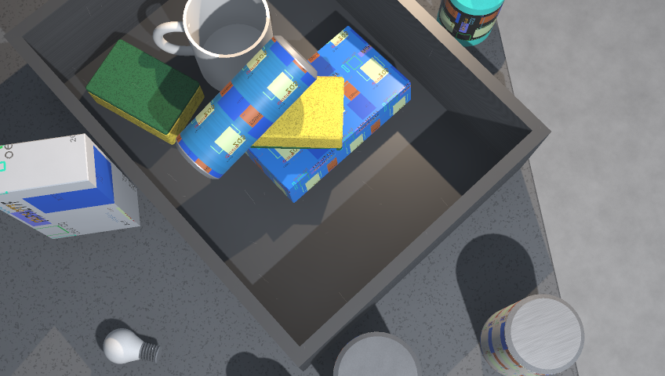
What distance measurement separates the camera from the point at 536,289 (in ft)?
2.608

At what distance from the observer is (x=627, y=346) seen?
1.595 metres

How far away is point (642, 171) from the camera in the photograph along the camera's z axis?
1.685 m

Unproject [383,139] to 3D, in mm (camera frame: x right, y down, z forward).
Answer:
(52, -50, 830)

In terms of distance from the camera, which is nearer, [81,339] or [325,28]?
[81,339]

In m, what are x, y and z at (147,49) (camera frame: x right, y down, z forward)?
(-0.197, -0.147, 0.854)

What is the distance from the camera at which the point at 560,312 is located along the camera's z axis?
0.668 m

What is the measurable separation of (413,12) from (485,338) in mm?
310

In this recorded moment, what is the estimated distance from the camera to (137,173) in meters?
0.699

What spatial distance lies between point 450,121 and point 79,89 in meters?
0.388

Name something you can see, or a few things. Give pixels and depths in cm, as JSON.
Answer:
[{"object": "bulb", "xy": [129, 348], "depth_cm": 75.1}, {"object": "can", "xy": [245, 108], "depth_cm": 69.0}]

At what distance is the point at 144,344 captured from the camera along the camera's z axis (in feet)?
2.492

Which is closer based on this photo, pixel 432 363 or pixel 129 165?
pixel 129 165

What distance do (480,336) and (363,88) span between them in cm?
26.8

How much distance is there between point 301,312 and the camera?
0.786 meters

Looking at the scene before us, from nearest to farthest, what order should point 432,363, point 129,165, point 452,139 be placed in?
point 129,165
point 432,363
point 452,139

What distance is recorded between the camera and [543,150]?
169.5cm

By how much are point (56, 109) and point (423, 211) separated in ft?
1.296
